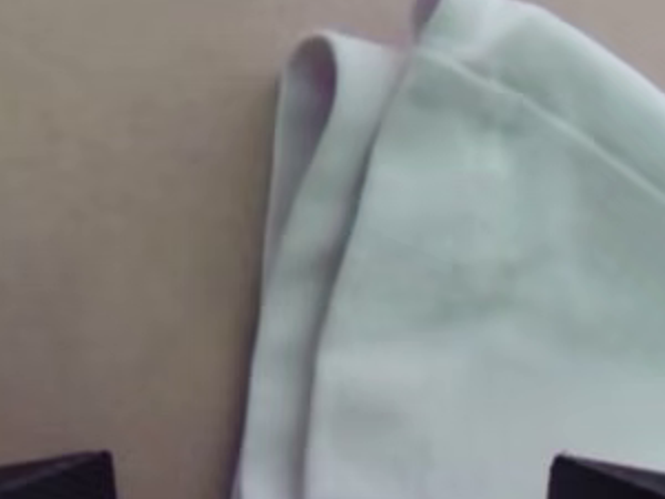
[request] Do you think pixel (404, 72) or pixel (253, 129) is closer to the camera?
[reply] pixel (404, 72)
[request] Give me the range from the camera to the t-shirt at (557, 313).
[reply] 145 mm
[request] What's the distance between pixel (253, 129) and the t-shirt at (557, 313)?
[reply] 69 mm
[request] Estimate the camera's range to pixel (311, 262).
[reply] 128 mm
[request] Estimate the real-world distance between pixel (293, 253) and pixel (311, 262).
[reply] 4 mm
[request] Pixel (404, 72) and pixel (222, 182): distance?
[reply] 40 mm
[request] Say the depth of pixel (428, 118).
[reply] 127 mm
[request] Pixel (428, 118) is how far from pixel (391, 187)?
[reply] 13 mm
